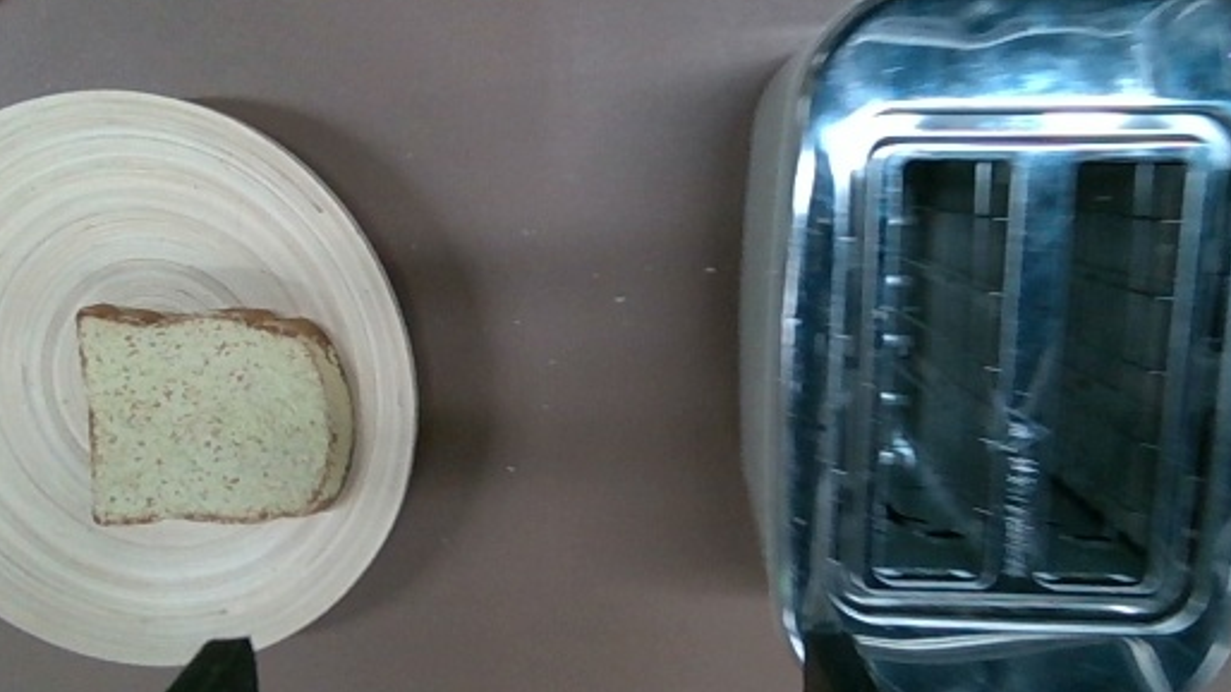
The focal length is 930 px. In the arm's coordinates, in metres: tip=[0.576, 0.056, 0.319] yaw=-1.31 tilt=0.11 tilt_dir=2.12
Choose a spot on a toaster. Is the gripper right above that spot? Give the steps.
Toaster: pixel (1019, 334)
Spot straight below the gripper: (632, 335)
Offset right in the image: about 0.131 m
Offset up in the image: about 0.032 m
Image right, in the arm's axes = (cos(yaw), sin(yaw)) = (cos(-1.31), sin(-1.31)) = (0.258, -0.966)
Image up, in the arm's axes = (-sin(yaw), cos(yaw)) = (0.966, 0.258)
Move = offset right * image right + offset up * image up = 0.131 * (0.258, -0.966) + 0.032 * (0.966, 0.258) = (0.065, -0.118) m
Goal = tip + move = (0.576, 0.056) + (0.065, -0.118) = (0.641, -0.062) m
Distance to move = sqrt(0.065^2 + (-0.118)^2) = 0.135 m
Lined up (within 0.02 m)? 0.135 >= 0.02, so no
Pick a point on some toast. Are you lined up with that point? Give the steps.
Toast: pixel (204, 420)
Spot straight below the gripper: (632, 335)
Offset right in the image: about -0.219 m
Offset up in the image: about -0.039 m
Image right, in the arm's axes = (cos(yaw), sin(yaw)) = (cos(-1.31), sin(-1.31)) = (0.258, -0.966)
Image up, in the arm's axes = (-sin(yaw), cos(yaw)) = (0.966, 0.258)
Move = offset right * image right + offset up * image up = -0.219 * (0.258, -0.966) + (-0.039) * (0.966, 0.258) = (-0.094, 0.201) m
Goal = tip + move = (0.576, 0.056) + (-0.094, 0.201) = (0.482, 0.257) m
Distance to move = sqrt((-0.094)^2 + 0.201^2) = 0.222 m
Lined up (within 0.02 m)? 0.222 >= 0.02, so no
